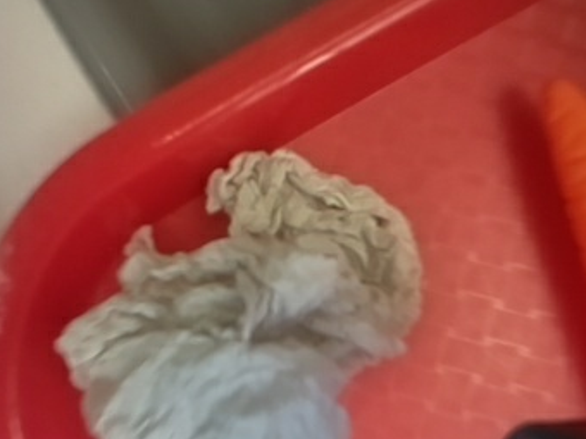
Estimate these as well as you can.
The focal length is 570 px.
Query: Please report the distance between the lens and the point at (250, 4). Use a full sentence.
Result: From the viewpoint of this photo, the point at (250, 4) is 12cm away.
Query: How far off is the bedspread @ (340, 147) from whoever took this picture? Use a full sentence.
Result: I can't see the bedspread here.
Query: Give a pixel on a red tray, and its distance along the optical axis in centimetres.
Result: (328, 26), 11cm
